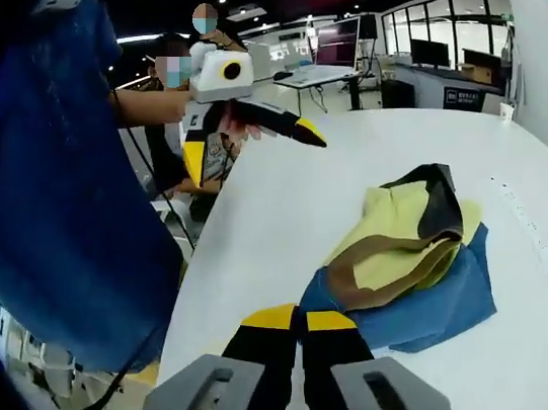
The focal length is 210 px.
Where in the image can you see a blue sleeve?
(53,176)

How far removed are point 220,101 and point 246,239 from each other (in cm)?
20.5

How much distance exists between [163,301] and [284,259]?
0.219m

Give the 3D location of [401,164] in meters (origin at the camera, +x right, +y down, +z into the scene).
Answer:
(0.262, -0.086, 0.382)

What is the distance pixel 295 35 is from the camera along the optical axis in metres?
4.292

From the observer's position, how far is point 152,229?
331 mm

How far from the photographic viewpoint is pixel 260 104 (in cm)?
26.4

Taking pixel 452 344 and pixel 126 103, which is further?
pixel 126 103

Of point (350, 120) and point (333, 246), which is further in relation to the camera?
point (350, 120)

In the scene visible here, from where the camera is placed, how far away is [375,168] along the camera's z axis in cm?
39.3

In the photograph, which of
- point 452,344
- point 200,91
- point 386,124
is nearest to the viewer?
point 452,344

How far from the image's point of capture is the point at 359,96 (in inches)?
35.35

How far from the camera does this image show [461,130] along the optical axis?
450 mm

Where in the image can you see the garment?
(412, 258)

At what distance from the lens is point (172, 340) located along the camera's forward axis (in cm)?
21.8

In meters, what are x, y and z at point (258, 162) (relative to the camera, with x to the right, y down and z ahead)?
(-0.038, -0.105, 0.525)

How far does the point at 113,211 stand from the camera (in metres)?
0.247

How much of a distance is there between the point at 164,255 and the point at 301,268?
24.9cm

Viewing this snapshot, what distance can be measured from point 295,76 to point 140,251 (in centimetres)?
89.2
